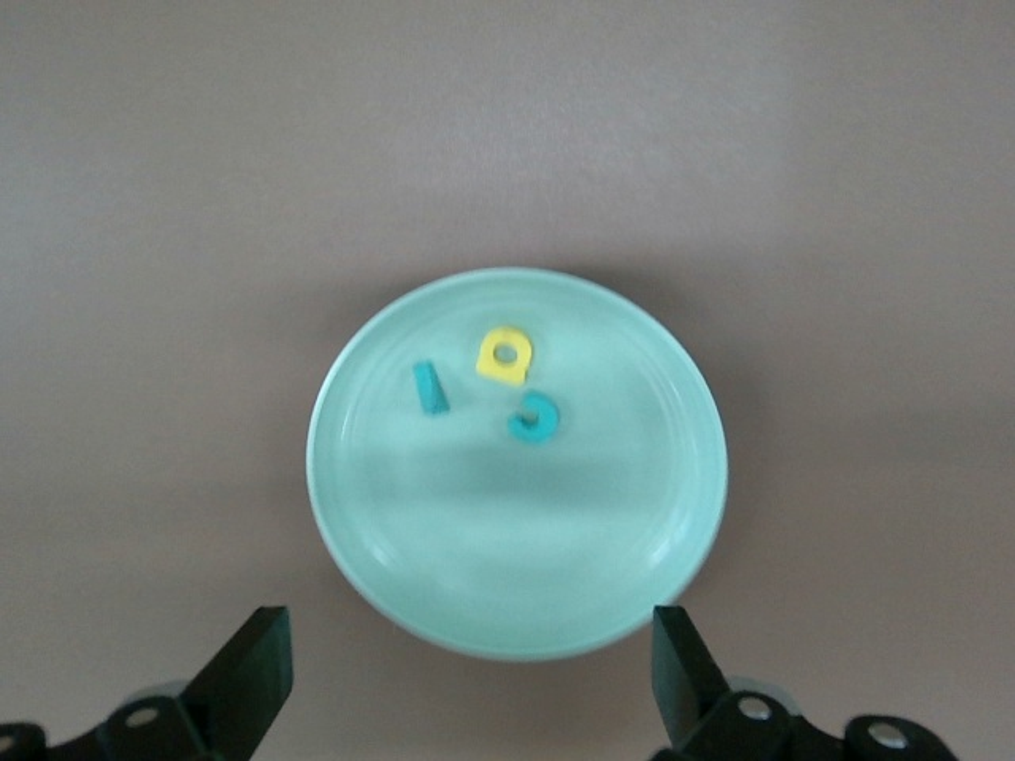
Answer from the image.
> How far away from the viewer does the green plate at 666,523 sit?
30.6 cm
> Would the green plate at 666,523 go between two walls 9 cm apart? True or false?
false
